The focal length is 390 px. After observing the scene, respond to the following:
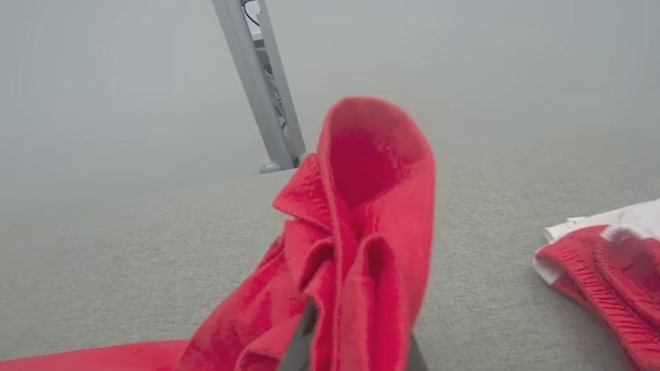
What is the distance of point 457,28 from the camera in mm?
622

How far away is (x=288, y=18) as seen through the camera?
636mm

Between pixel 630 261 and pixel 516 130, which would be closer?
pixel 630 261

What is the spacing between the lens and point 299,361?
6.9 cm

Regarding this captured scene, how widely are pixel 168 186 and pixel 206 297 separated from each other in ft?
1.886

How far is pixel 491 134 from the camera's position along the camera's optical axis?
2.289ft

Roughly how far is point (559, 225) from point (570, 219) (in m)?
0.015

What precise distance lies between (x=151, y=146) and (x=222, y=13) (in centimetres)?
27.3

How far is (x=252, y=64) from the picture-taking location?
66.7 centimetres

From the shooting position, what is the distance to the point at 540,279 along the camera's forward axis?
217 millimetres

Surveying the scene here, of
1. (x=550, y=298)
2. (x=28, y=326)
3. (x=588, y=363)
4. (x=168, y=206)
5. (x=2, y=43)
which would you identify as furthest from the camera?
(x=2, y=43)

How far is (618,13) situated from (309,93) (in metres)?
0.484

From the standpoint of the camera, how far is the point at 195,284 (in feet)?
0.890

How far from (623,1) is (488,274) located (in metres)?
0.583

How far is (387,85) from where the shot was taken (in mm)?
672

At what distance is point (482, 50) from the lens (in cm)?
63.4

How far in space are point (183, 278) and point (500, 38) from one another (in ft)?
1.904

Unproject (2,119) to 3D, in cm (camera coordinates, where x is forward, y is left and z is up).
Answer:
(73.0, 58.5, 11.7)

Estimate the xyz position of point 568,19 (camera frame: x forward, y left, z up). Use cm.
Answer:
(60.2, -35.7, 24.9)

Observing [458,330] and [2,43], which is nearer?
[458,330]

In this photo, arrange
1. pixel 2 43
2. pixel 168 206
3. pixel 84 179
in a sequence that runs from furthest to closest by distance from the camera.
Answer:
pixel 84 179 > pixel 2 43 > pixel 168 206

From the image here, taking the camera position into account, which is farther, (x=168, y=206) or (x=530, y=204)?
(x=168, y=206)

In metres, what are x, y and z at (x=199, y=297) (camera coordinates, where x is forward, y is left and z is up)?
(0.259, 0.088, -0.075)
